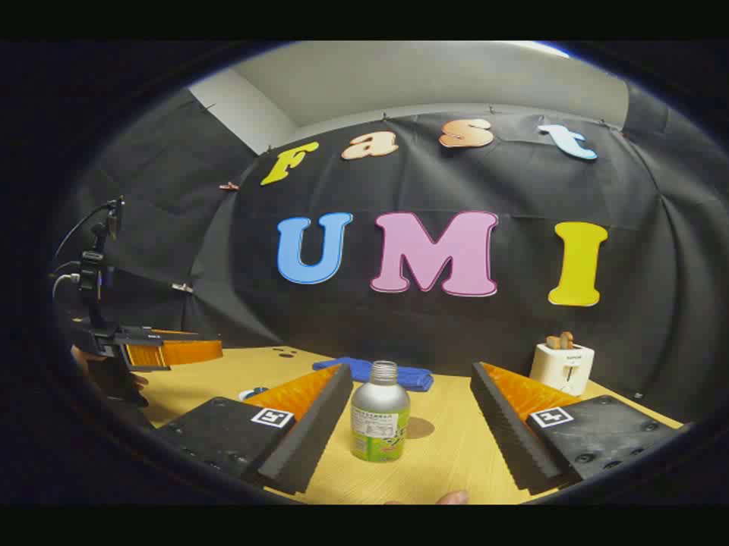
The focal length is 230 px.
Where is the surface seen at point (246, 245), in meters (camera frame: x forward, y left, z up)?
(0.802, 0.475, 0.131)

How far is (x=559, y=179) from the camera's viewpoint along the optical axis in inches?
17.45

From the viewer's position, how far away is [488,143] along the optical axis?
0.548m

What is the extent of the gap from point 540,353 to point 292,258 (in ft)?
2.772

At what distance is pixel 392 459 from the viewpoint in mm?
201

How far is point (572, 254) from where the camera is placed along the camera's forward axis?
428 millimetres

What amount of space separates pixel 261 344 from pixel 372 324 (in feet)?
1.806

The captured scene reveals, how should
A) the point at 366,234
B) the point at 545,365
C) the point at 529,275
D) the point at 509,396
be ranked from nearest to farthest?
the point at 509,396, the point at 545,365, the point at 529,275, the point at 366,234

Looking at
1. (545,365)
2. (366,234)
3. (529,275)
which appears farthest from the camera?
(366,234)

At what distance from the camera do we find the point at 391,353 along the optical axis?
2.148 ft

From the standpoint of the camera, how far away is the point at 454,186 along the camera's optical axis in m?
0.593

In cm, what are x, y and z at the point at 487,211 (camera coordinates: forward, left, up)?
(55.1, -32.8, 20.5)

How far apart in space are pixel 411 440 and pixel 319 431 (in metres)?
0.306

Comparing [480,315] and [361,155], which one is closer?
[480,315]

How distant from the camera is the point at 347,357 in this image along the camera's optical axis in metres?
0.711

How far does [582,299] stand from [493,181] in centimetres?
47.3

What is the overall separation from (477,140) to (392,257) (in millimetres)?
543

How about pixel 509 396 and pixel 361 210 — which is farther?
pixel 361 210

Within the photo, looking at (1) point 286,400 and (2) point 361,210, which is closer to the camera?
(1) point 286,400

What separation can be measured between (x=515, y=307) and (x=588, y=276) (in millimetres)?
261

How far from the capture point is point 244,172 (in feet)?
2.411

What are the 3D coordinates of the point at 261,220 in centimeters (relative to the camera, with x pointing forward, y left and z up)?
(81.1, 41.8, 24.0)

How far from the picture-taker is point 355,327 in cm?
70.8
